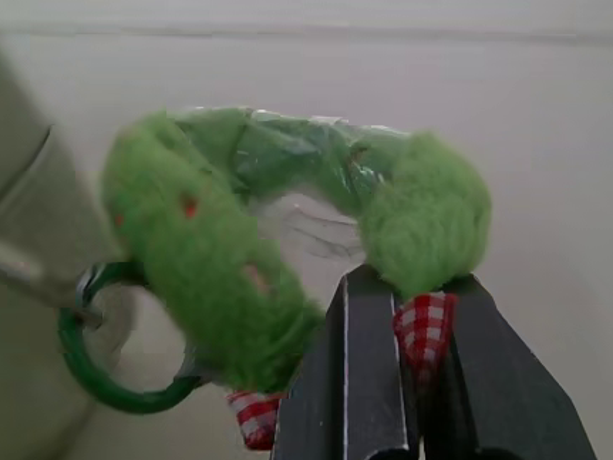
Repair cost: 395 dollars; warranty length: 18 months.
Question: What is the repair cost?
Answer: The repair cost is 395 dollars.

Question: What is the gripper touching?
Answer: It is touching a fuzzy green plush item with red-and-white checked ends.

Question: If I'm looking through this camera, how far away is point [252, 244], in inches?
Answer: 3.8 inches

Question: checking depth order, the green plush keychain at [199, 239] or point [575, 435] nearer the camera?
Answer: point [575, 435]

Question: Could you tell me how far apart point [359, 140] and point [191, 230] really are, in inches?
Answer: 1.4 inches

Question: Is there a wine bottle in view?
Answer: No, there is no wine bottle in view.

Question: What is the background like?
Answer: The background is a plain, pale grey-white surface.

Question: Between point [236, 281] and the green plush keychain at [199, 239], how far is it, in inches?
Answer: 0.4 inches

